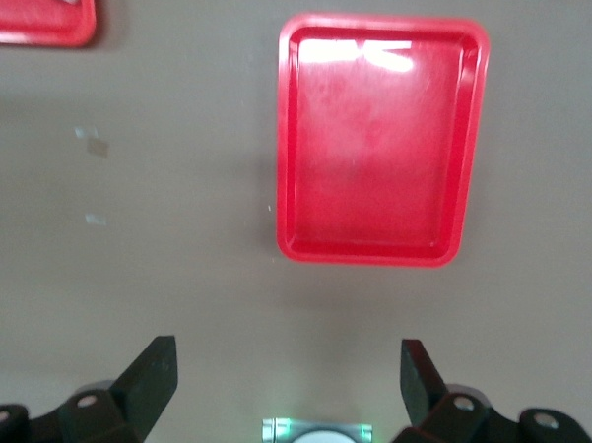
[INFO] L/R of the red tray near 381,93 w.r.t. gripper: Right.
[INFO] forward gripper travel left to the red tray near 381,93: 37.4 centimetres.
